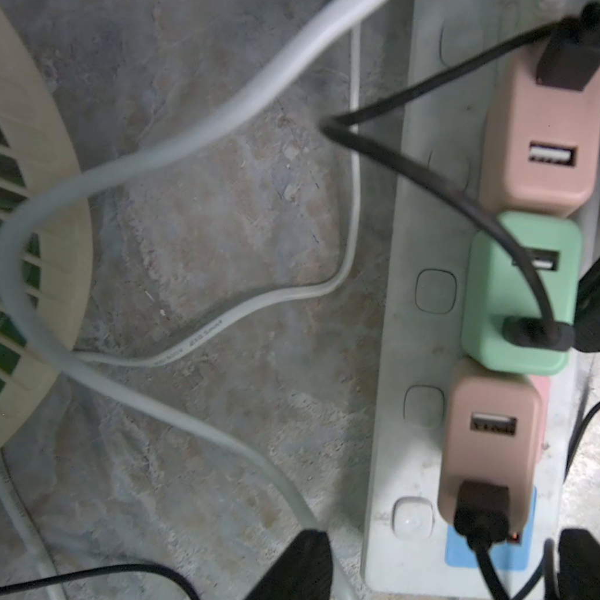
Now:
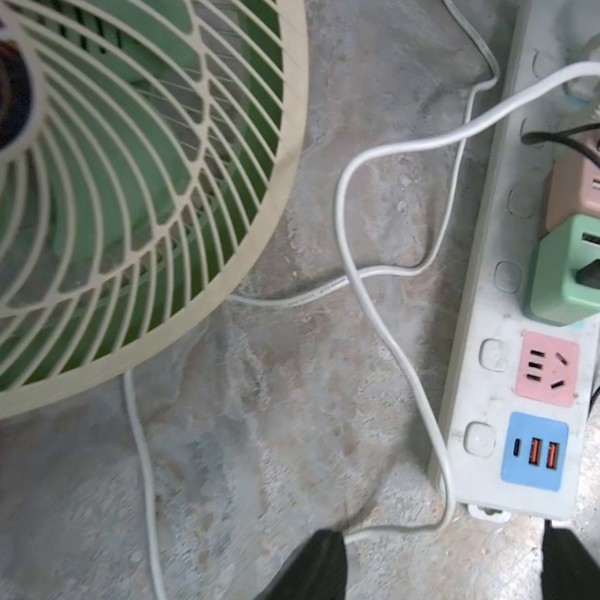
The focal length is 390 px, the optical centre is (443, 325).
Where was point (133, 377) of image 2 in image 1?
[1, 467]
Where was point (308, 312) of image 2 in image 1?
[189, 361]
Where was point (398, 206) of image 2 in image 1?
[286, 193]
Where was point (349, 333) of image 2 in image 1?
[246, 380]
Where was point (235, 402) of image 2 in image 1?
[123, 482]
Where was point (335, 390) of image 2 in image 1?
[240, 454]
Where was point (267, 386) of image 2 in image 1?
[157, 458]
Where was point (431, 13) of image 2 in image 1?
out of view
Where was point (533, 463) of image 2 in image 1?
hidden
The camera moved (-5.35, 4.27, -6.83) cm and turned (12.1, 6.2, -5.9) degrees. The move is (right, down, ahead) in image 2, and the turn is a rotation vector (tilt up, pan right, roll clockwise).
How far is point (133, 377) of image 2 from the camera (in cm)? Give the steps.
In image 1: (1, 467)
Lens distortion: small, but non-square pixels can throw off triangulation
Depth ~ 19.9 cm
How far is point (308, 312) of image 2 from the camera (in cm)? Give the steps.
In image 1: (189, 361)
Lens distortion: small
Without the rotation = (189, 361) rotated by (-12.1, -6.2, 5.9) degrees = (105, 421)
Parallax in x = 105 - 308 = -203 px
Pixels from centre = 105 - 443 = -338 px
Depth = (focal length * move right - pixels from centre * move ahead) / parallax = (390 * (-5.35) - (-338) * (-6.83)) / (-203) = (-2086.5 - 2308.54) / (-203) = -4395.04 / (-203) = 21.7 cm
